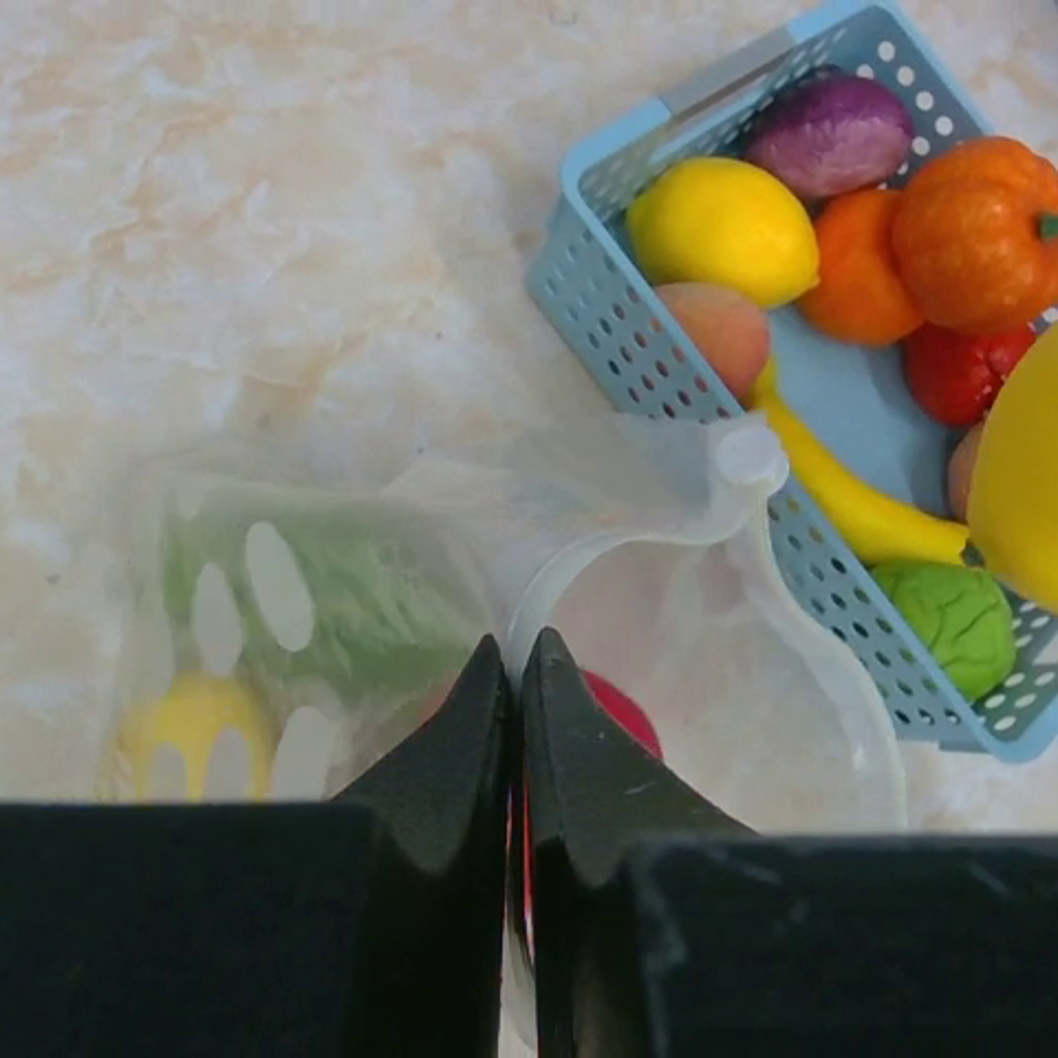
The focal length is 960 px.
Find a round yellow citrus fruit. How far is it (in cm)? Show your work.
Pixel: (717, 221)
Edges: (629, 207), (816, 248)
Apparent size = √((816 - 629)² + (248 - 207)²) = 191 px
True size ≈ 8.6 cm
Distance = focal length × true size / apparent size = 960 × 8.6 / 191 = 43.2 cm
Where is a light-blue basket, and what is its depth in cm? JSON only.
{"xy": [840, 380], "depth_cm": 47.9}
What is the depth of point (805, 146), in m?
0.431
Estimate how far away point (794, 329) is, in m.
0.478
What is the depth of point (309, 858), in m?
0.033
